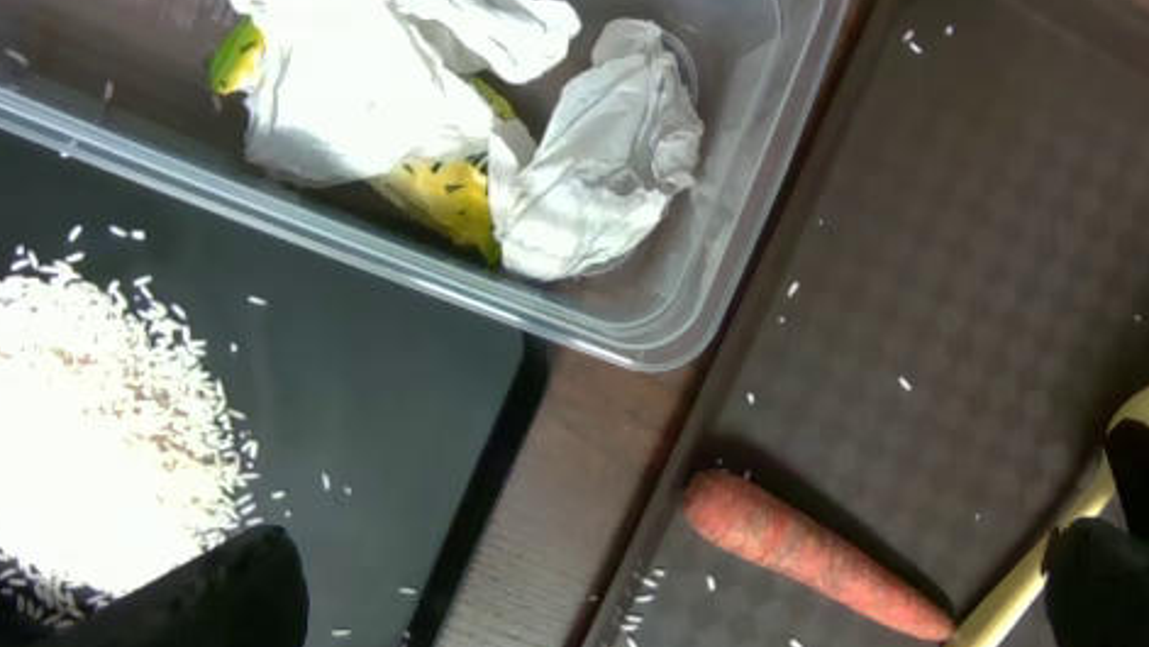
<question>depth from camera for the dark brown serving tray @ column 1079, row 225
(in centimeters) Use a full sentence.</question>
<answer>The distance from the camera to the dark brown serving tray @ column 1079, row 225 is 33.5 cm.</answer>
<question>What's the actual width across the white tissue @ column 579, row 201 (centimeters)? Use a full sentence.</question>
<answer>The white tissue @ column 579, row 201 has a width of 4.9 cm.</answer>
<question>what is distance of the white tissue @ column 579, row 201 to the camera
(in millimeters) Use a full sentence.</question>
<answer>From where the picture was taken, the white tissue @ column 579, row 201 is about 260 mm away.</answer>
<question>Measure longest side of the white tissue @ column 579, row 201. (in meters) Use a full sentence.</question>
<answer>From one end to the other, the white tissue @ column 579, row 201 is roughly 0.089 m.</answer>
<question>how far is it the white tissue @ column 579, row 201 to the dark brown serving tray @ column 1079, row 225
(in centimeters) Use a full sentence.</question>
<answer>A straight line from the white tissue @ column 579, row 201 to the dark brown serving tray @ column 1079, row 225 would be 21.7 cm long.</answer>
